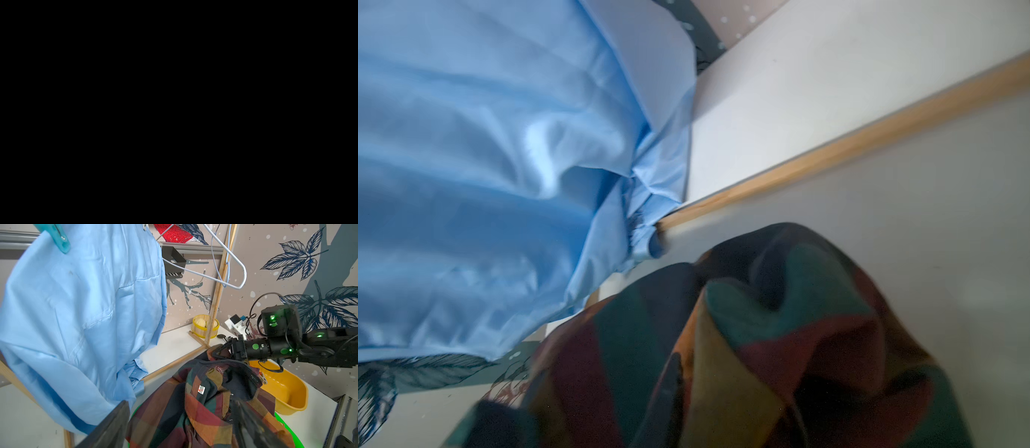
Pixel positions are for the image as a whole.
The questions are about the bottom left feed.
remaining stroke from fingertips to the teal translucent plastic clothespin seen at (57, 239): 8.7 cm
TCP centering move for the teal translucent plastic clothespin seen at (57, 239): 11.9 cm left, then 11.0 cm up
